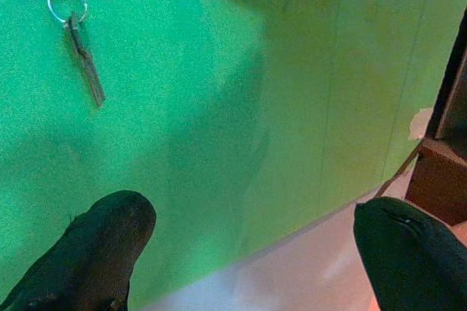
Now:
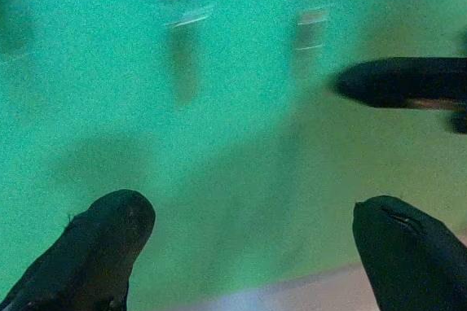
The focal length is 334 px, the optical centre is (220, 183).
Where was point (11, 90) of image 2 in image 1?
out of view
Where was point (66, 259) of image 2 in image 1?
on the gripper
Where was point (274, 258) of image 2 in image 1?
[219, 246]
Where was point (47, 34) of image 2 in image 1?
out of view
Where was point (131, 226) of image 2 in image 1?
on the gripper
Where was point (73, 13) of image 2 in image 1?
out of view
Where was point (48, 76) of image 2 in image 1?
out of view
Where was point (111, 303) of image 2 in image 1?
on the gripper
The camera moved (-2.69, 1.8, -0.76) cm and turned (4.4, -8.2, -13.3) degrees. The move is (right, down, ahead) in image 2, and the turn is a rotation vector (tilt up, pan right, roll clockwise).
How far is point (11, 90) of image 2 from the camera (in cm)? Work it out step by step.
Match in image 1: out of view, so can't triangulate
Estimated depth: about 21.1 cm
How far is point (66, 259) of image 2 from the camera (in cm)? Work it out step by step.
Match in image 1: it moves with the camera, so can't triangulate
Estimated depth: about 6.5 cm
